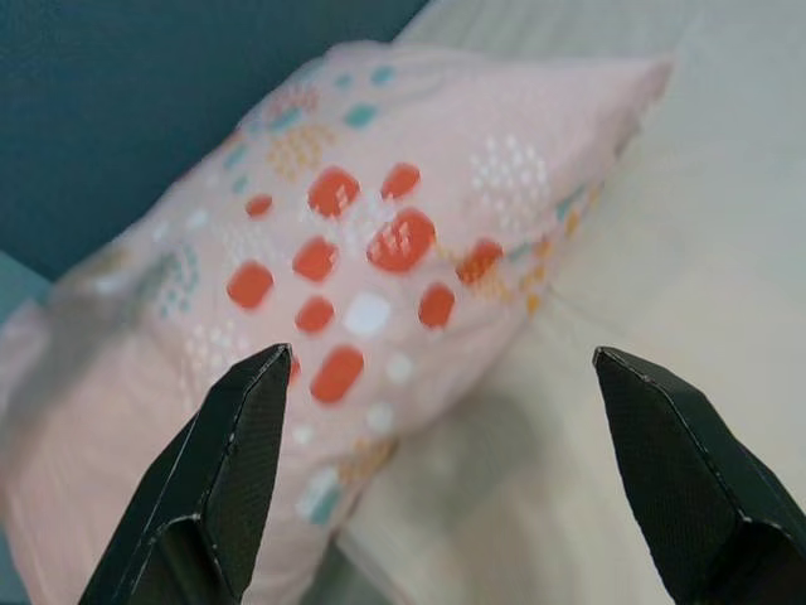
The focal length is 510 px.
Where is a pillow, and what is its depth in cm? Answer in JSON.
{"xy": [375, 223], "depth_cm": 33.2}
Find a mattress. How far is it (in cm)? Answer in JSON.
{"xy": [499, 507], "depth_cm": 34.4}
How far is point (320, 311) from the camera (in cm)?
31.6
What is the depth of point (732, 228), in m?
0.386
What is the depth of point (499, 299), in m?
0.366
